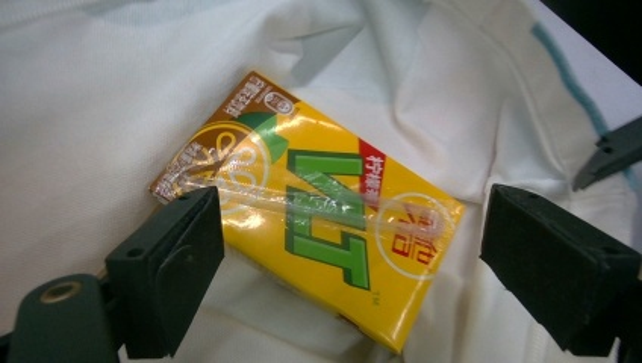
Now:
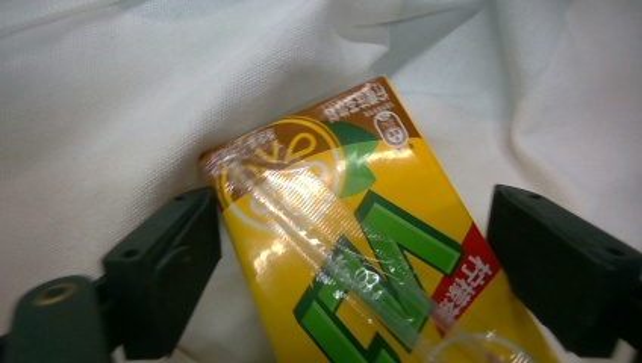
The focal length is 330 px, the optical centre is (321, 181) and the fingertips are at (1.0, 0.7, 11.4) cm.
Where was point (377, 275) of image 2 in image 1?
[322, 198]
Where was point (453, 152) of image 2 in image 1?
[358, 126]
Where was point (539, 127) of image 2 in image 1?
[412, 106]
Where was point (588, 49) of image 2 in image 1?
[434, 52]
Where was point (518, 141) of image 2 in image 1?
[400, 116]
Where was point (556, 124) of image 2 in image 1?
[422, 103]
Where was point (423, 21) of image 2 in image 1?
[325, 36]
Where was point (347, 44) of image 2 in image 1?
[275, 54]
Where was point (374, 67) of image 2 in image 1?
[294, 71]
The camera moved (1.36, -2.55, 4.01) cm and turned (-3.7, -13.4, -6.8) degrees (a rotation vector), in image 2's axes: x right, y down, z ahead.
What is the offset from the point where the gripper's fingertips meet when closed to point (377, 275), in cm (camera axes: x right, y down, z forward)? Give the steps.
Same point in image 1: (322, 198)
Lens distortion: small
Without the rotation = (322, 198) rotated by (3.7, 13.4, 6.8) degrees = (400, 181)
Parallax in y = 181 - 275 = -94 px
Pixels from centre = 181 - 181 = 0 px
Depth = (focal length * move down - pixels from centre * move ahead) / parallax = (330 * (-2.55) - 0 * 4.01) / (-94) = (-841.5 - 0) / (-94) = -841.5 / (-94) = 9.0 cm
Right of the camera = (x - centre x) * depth / focal length = (377 - 321) * 9.0 / 330 = 1.5 cm
Down from the camera = (y - centre y) * depth / focal length = (275 - 181) * 9.0 / 330 = 2.6 cm
From the fingertips = (right, down, depth) - fingertips = (1.5, 2.6, 9.0) - (1.0, 0.7, 11.4) = (0.5, 1.9, -2.4) cm
Between the fingers? maybe
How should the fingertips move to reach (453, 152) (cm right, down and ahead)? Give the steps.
Same point in image 1: (358, 126)
Lens distortion: small
Without the rotation = (358, 126) rotated by (3.7, 13.4, 6.8) degrees = (449, 110)
Parallax in y = 110 - 152 = -42 px
Pixels from centre = 110 - 181 = -71 px
Depth = (focal length * move down - pixels from centre * move ahead) / parallax = (330 * (-2.55) - (-71) * 4.01) / (-42) = (-841.5 - (-284.71)) / (-42) = -556.79 / (-42) = 13.3 cm
Right of the camera = (x - centre x) * depth / focal length = (453 - 321) * 13.3 / 330 = 5.3 cm
Down from the camera = (y - centre y) * depth / focal length = (152 - 181) * 13.3 / 330 = -1.2 cm
From the fingertips = (right, down, depth) - fingertips = (5.3, -1.2, 13.3) - (1.0, 0.7, 11.4) = (4.3, -1.9, 1.9) cm
Between the fingers? no
